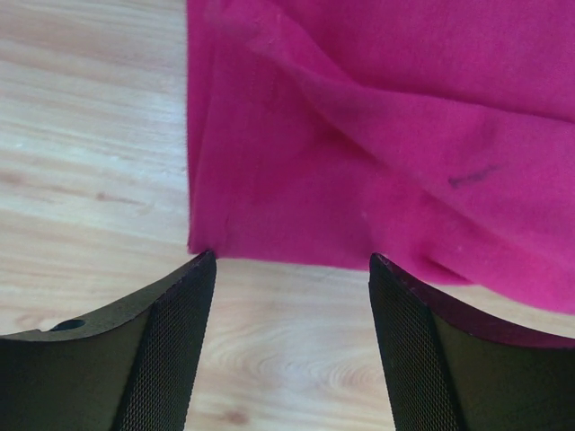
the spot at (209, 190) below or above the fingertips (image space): Above.
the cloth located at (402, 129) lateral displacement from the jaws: Right by 1.8 in.
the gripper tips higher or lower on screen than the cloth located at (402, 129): Lower.
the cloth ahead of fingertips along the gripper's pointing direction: 1.5 in.
